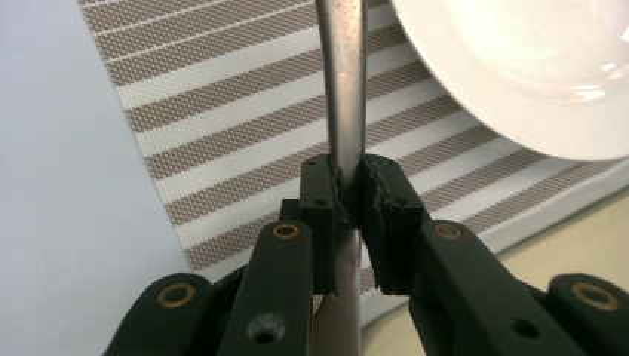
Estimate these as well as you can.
I'm wondering how far the spot at pixel column 490, row 95 is from the spot at pixel column 40, row 168. Answer in centimetres.
Answer:
20.2
Quick one: the metal handle @ column 346, row 111 or the spot at pixel column 40, row 168, which is farther out from the camera?
Answer:
spot at pixel column 40, row 168
please estimate depth for the spot at pixel column 307, row 278
Answer in centimetres.
Answer:
6.0
From the camera's point of view, which is nearer: the spot at pixel column 419, row 254 or the spot at pixel column 58, row 193?
Answer:
spot at pixel column 419, row 254
